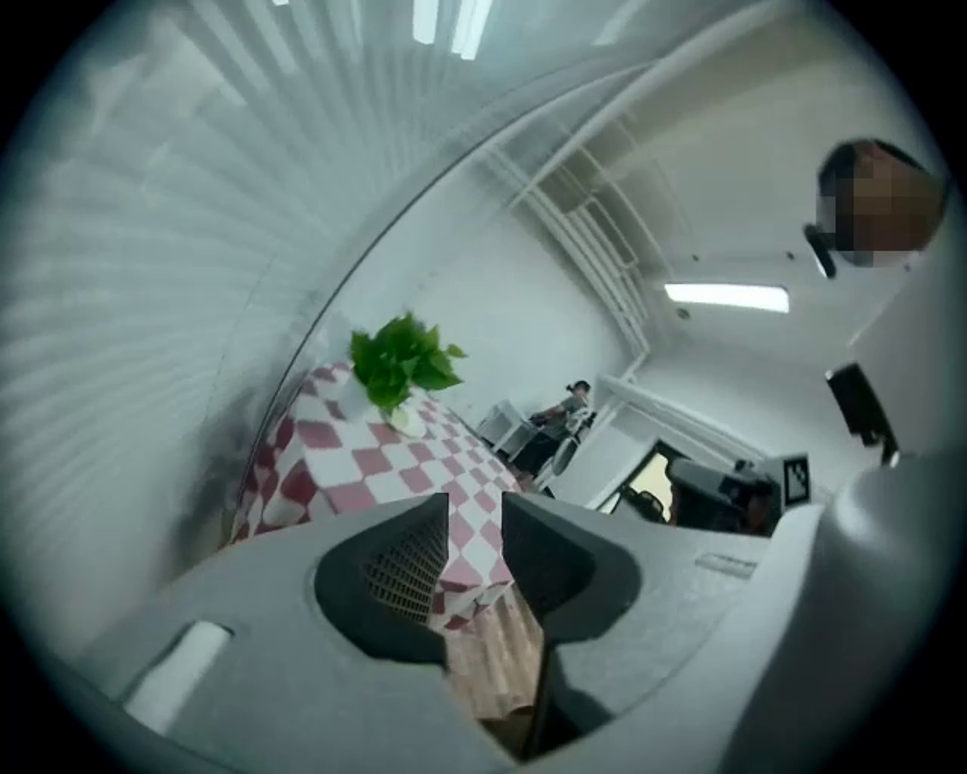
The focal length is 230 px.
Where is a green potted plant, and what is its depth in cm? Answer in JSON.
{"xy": [381, 362], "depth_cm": 36.2}
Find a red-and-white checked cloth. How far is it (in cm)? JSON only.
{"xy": [321, 466], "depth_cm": 30.7}
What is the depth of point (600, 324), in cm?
322.8
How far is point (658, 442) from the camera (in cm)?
263.6
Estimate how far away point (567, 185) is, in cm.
206.6
